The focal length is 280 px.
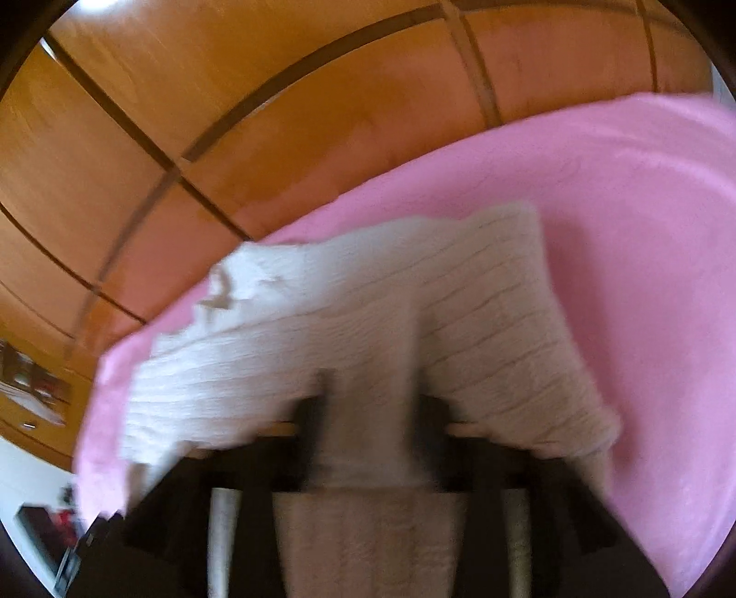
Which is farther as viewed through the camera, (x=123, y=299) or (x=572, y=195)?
(x=123, y=299)

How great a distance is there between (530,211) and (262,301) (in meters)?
0.203

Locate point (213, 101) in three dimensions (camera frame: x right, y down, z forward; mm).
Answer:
(-169, -228, 216)

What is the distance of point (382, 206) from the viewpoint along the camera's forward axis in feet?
0.851

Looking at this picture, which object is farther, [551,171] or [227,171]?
[227,171]

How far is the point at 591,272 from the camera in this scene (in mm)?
126

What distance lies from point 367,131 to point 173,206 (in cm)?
28.0

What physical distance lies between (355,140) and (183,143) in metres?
0.213

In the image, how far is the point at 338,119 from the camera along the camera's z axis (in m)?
0.263

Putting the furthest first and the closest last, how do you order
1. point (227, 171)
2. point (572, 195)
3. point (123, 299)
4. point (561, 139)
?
point (123, 299), point (227, 171), point (561, 139), point (572, 195)

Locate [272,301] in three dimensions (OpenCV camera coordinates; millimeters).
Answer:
(-73, -5, 214)

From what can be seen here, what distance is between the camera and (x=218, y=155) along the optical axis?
0.271 meters

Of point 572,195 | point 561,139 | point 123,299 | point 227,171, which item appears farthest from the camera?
point 123,299

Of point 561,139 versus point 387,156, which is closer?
point 561,139

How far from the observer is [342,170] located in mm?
316

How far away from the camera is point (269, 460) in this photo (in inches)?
2.67

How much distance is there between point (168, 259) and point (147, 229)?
67 mm

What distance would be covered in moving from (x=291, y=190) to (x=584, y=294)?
33.1cm

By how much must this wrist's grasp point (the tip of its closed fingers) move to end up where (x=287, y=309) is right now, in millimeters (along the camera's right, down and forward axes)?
(-58, -35, 71)

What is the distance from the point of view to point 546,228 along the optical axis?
6.23 inches

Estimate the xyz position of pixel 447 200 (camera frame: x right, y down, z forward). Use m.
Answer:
(0.069, -0.091, 0.220)

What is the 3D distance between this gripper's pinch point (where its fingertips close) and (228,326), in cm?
15.7

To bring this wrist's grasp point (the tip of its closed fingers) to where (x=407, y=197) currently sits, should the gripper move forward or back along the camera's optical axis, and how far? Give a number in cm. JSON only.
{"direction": "forward", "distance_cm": 12.0}

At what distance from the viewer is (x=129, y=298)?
1.413ft

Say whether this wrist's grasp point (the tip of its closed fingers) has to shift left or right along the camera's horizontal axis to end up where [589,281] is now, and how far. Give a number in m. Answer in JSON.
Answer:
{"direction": "right", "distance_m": 0.127}

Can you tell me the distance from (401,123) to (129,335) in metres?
0.704

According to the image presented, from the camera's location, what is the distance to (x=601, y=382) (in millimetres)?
97
